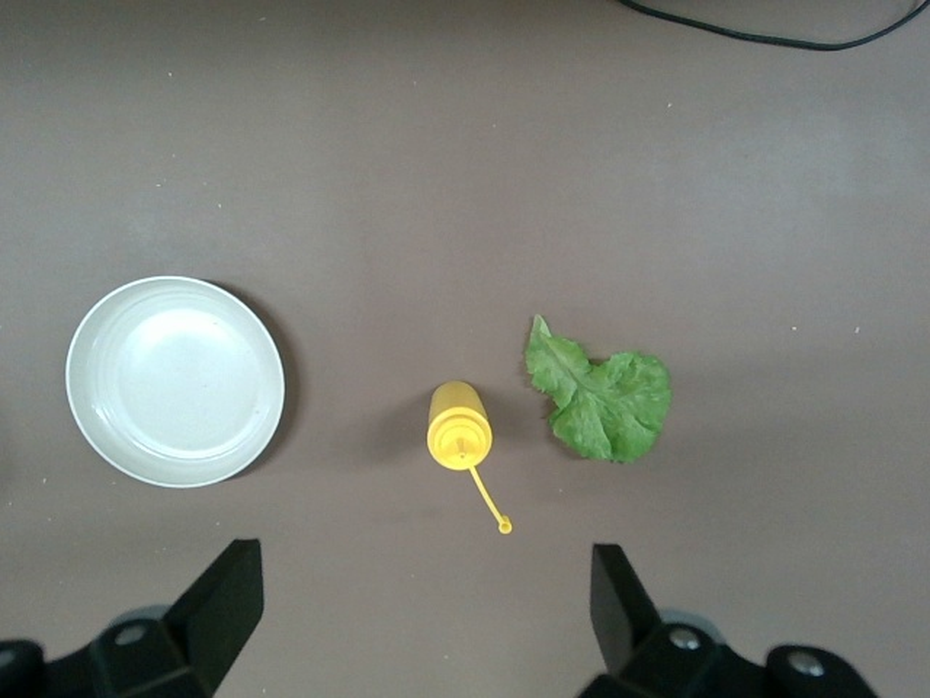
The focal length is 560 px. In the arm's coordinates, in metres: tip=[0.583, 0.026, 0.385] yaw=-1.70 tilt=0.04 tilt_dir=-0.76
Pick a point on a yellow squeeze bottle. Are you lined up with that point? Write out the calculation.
Yellow squeeze bottle: at (459, 436)
Where the gripper would land: (444, 379)
Gap right in the image ≈ 0.013 m
Gap up in the image ≈ -0.021 m
Image right, in the arm's axes = (cos(yaw), sin(yaw)) = (cos(-1.70), sin(-1.70)) = (-0.129, -0.992)
Image up, in the arm's axes = (-sin(yaw), cos(yaw)) = (0.992, -0.129)
Move = gap right × image right + gap up × image up = 0.013 × (-0.129, -0.992) + (-0.021) × (0.992, -0.129) = (-0.023, -0.010) m
Target = tip + move = (0.583, 0.026) + (-0.023, -0.010) = (0.560, 0.016) m
Length of the move = √((-0.023)² + (-0.010)²) = 0.025 m
Lined up (within 0.02 m)? 0.025 ≥ 0.02, so no
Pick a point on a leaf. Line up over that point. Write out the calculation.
Leaf: at (612, 403)
Where the gripper would land: (444, 379)
Gap right in the image ≈ 0.163 m
Gap up in the image ≈ -0.024 m
Image right, in the arm's axes = (cos(yaw), sin(yaw)) = (cos(-1.70), sin(-1.70)) = (-0.129, -0.992)
Image up, in the arm's axes = (-sin(yaw), cos(yaw)) = (0.992, -0.129)
Move = gap right × image right + gap up × image up = 0.163 × (-0.129, -0.992) + (-0.024) × (0.992, -0.129) = (-0.045, -0.159) m
Target = tip + move = (0.583, 0.026) + (-0.045, -0.159) = (0.538, -0.133) m
Length of the move = √((-0.045)² + (-0.159)²) = 0.165 m
Already lined up (within 0.02 m)? 0.165 ≥ 0.02, so no
